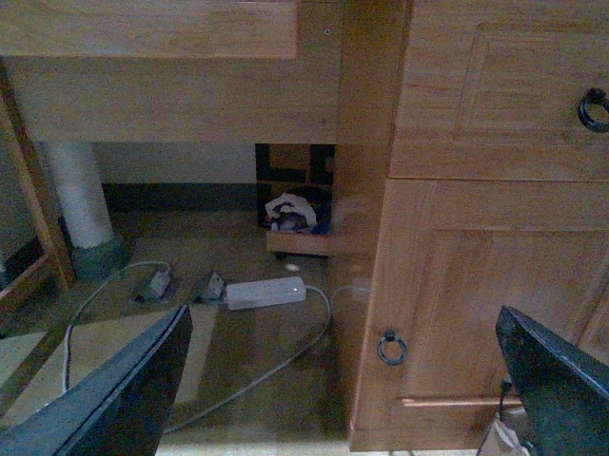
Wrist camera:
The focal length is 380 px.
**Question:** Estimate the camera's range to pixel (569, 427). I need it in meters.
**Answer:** approx. 0.077 m

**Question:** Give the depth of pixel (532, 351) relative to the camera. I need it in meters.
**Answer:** approx. 0.086 m

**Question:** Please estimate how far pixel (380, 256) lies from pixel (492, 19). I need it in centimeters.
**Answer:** approx. 27.2 cm

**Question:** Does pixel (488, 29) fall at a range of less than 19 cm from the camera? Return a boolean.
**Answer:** false

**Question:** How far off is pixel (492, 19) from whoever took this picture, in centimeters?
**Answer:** approx. 34.8 cm

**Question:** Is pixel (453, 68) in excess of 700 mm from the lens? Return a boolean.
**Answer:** false

